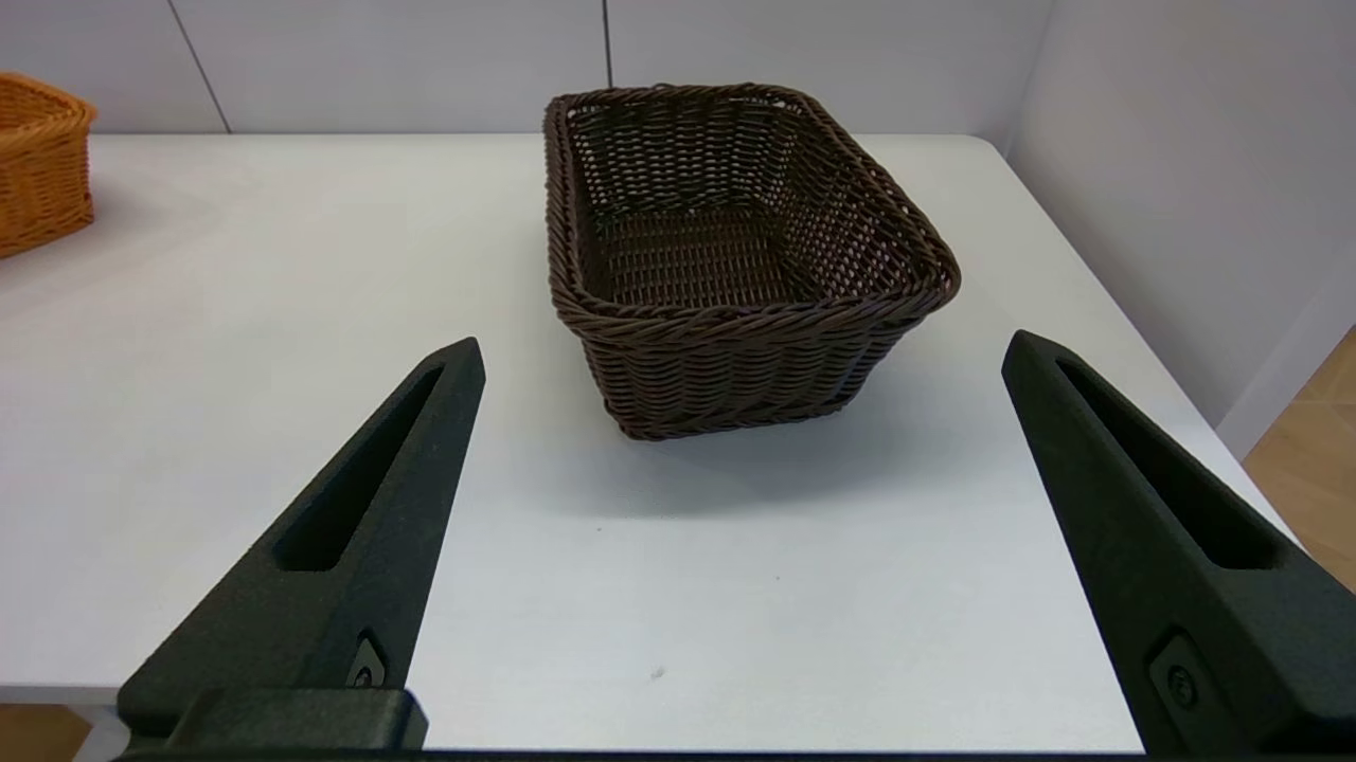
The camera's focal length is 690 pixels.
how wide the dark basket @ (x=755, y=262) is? 19.2 centimetres wide.
